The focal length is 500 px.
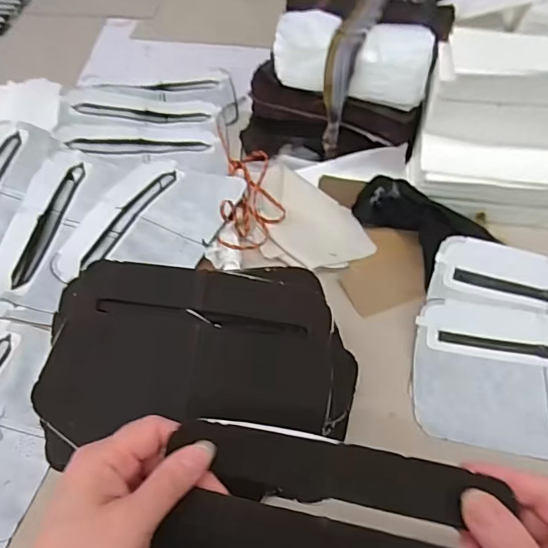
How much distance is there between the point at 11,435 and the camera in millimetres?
355

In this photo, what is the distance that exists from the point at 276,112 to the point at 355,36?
100 mm

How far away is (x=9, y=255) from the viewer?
0.47m

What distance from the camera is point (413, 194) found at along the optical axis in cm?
51.9

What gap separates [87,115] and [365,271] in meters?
0.38

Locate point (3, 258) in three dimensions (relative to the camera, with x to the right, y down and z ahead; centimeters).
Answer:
(-27.0, -1.5, 46.9)

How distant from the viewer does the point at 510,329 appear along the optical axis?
45.6cm

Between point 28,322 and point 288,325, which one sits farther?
point 28,322

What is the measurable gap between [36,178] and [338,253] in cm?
32.7

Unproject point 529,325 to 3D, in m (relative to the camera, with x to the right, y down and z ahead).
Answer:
(0.215, 0.048, 0.459)

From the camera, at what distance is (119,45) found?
757 mm

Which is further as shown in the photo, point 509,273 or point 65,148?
point 65,148

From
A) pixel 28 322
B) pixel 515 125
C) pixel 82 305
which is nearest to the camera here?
pixel 82 305

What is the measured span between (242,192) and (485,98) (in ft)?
0.77

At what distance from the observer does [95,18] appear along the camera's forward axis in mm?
806

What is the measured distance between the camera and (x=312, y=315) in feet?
1.25

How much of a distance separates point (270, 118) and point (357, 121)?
95mm

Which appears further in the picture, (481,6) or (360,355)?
(481,6)

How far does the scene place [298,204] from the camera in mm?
535

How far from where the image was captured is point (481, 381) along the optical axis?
0.42 metres

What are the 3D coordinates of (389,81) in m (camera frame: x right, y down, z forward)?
(0.104, -0.176, 0.523)

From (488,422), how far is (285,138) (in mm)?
364

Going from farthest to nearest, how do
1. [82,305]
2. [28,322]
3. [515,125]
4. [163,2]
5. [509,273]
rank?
[163,2] > [515,125] > [509,273] > [28,322] > [82,305]
